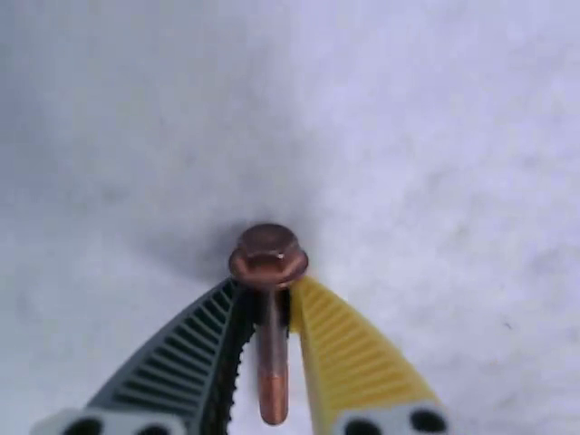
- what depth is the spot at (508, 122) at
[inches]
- 4.0 in
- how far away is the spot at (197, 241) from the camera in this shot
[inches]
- 4.5 in
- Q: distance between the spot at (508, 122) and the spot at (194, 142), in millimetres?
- 77 mm
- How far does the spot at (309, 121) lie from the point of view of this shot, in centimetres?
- 10.0 cm
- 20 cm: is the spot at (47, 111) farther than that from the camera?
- no
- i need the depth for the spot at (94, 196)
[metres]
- 0.108 m
